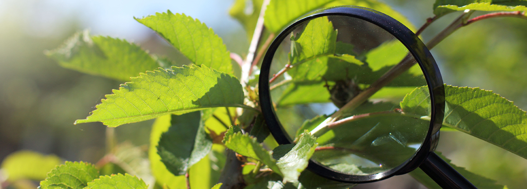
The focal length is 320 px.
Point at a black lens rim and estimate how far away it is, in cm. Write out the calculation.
Pixel: (412, 49)
Edges: (260, 75), (443, 102)
Apparent size = √((443 - 260)² + (102 - 75)²) = 185 px
Actual size ≈ 7.0 cm
Distance from the camera = focal length × actual size / apparent size = 320 × 7.0 / 185 = 12.1 cm
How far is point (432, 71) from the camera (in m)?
0.11
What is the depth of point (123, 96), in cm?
11.5
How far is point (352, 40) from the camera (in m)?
0.14
